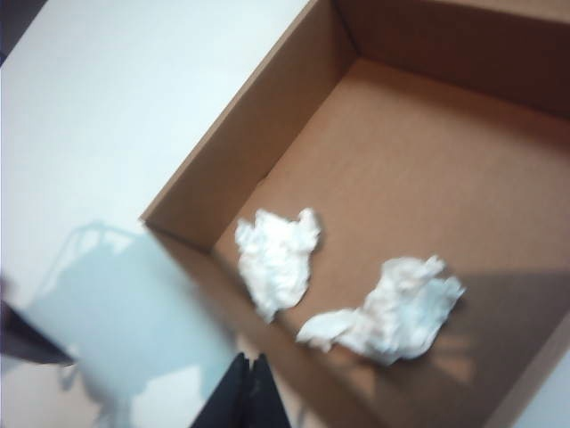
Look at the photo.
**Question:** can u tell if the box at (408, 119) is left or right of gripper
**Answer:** right

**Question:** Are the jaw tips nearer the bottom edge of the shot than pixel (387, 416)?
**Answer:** no

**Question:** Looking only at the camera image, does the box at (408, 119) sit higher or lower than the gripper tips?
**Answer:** higher

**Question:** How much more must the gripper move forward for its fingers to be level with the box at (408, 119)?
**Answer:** 0.183 metres

